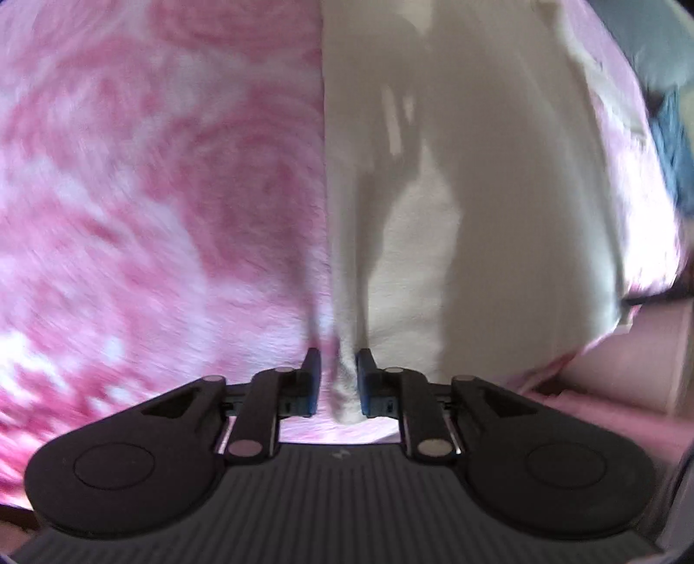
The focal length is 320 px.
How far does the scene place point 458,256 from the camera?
0.205 meters

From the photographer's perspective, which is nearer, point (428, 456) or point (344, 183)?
point (428, 456)

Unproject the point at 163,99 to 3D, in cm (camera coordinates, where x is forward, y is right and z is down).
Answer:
(15.4, -10.8, -10.8)

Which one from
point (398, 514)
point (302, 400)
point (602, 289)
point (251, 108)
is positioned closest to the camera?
point (398, 514)

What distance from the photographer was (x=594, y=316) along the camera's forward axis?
0.273 metres

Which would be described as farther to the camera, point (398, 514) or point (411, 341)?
point (411, 341)

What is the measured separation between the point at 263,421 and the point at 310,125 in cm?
17.1

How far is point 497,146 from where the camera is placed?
0.716 ft

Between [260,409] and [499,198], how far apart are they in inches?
8.74

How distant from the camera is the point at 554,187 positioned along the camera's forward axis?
0.241m

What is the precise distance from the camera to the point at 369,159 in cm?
18.3

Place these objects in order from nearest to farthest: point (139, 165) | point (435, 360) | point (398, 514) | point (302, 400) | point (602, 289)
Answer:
point (398, 514) < point (302, 400) < point (139, 165) < point (435, 360) < point (602, 289)

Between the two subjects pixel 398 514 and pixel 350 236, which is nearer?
pixel 398 514

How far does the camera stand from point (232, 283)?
0.165 metres

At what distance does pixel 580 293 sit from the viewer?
0.257 m

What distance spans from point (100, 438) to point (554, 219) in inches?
12.71

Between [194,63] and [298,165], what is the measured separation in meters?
0.103

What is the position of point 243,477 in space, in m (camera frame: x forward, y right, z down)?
(0.051, -0.018, 0.038)

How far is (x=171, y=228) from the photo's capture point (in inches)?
6.10

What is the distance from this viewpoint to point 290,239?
17.7 cm

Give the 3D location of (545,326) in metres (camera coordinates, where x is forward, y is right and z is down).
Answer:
(0.236, 0.178, 0.043)

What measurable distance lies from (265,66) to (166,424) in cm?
20.8

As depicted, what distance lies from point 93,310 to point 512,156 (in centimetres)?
31.0
